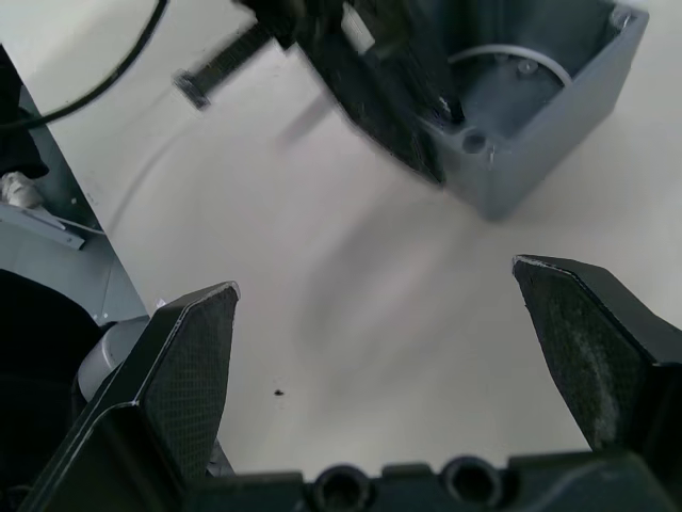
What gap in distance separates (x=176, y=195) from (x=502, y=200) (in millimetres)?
163

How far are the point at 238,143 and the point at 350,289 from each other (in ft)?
0.350

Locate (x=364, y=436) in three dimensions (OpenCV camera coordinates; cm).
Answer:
(0.8, 6.6, 14.9)

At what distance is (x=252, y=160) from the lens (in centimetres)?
21.4

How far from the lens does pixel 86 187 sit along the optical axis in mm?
243

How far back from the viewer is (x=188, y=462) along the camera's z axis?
0.069 meters

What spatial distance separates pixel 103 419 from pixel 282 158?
16.7 centimetres

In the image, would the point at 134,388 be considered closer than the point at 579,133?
Yes

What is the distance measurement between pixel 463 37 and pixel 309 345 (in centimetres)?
14.6

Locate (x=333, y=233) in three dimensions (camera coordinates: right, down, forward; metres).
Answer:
(-0.004, -0.009, 0.184)

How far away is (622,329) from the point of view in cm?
6.5

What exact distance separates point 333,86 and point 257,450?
13.4 centimetres

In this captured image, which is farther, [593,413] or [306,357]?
[306,357]

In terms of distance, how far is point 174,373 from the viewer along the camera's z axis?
2.70 inches

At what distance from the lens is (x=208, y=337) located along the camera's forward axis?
0.277 ft

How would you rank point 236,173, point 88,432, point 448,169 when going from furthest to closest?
point 236,173
point 448,169
point 88,432

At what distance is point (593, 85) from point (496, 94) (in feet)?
0.177

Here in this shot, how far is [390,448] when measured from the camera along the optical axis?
14.4 cm

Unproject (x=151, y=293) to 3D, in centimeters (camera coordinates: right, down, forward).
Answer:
(-9.3, 2.0, 20.1)

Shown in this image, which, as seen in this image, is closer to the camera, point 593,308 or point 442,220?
point 593,308

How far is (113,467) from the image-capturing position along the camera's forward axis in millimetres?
58

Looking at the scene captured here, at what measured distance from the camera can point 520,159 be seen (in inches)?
5.34

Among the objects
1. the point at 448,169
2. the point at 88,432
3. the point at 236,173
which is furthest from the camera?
the point at 236,173
